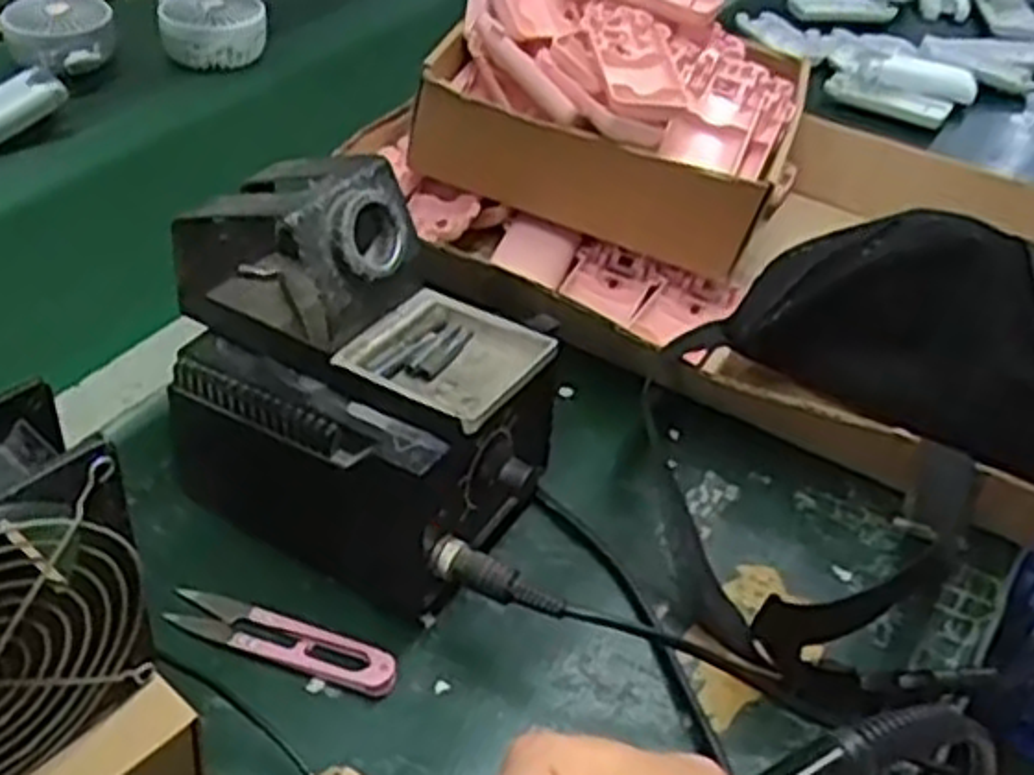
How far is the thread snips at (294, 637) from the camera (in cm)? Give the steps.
Opposite edges: (177, 594), (396, 673)
Physical span ≈ 10.0 cm
Span in the image = sqrt((396 - 177)^2 + (673 - 594)^2) = 233 px
Focal length ≈ 1090 px
Depth = focal length * physical span / span in the image = 1090 * 10.0 / 233 = 46.8 cm
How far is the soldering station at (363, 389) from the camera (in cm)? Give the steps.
Opposite edges: (378, 156), (378, 605)
Physical span ≈ 20.0 cm
Span in the image = 605 - 156 = 449 px
Depth = focal length * physical span / span in the image = 1090 * 20.0 / 449 = 48.6 cm
